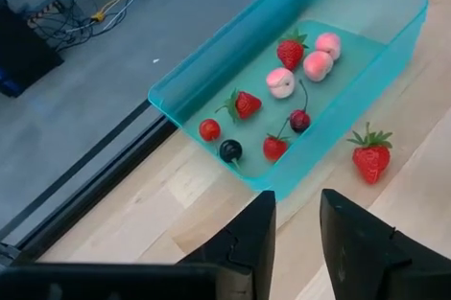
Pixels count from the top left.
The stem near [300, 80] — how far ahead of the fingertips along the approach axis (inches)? 11.3 in.
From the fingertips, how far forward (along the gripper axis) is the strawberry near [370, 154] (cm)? 16.1 cm.
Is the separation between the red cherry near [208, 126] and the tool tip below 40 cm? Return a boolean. True
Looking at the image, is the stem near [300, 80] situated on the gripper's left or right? Right.
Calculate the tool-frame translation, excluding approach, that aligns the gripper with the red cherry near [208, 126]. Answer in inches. Left: 2.8 in, down: 1.5 in.
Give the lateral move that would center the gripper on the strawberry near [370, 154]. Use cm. Right: 8.6 cm.
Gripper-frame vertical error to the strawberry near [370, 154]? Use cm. Down: 4.1 cm.
